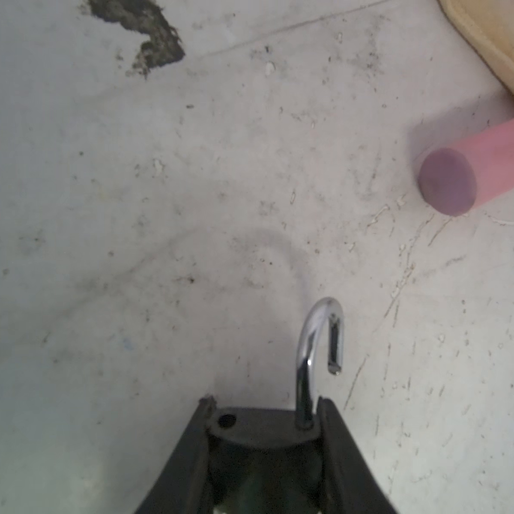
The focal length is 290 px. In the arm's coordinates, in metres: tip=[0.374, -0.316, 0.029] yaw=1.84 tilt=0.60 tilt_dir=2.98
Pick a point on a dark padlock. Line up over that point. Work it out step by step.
Dark padlock: at (271, 461)
Spot straight below the gripper: (265, 420)
Error right in the picture ≈ -0.006 m (measured parallel to the ground, though from here the point appears right of the landing spot)
Error up in the picture ≈ 0.002 m
Picture right, in the arm's axes = (cos(yaw), sin(yaw)) = (cos(1.84), sin(1.84)) = (-0.266, 0.964)
Picture up, in the arm's axes = (-sin(yaw), cos(yaw)) = (-0.964, -0.266)
Move = error right × picture right + error up × picture up = -0.006 × (-0.266, 0.964) + 0.002 × (-0.964, -0.266) = (0.000, -0.006) m
Goal = tip + move = (0.374, -0.316) + (0.000, -0.006) = (0.374, -0.322) m
Length of the move = √(0.000² + (-0.006)²) = 0.006 m
Lined up already (within 0.02 m)? 0.006 < 0.02, so yes
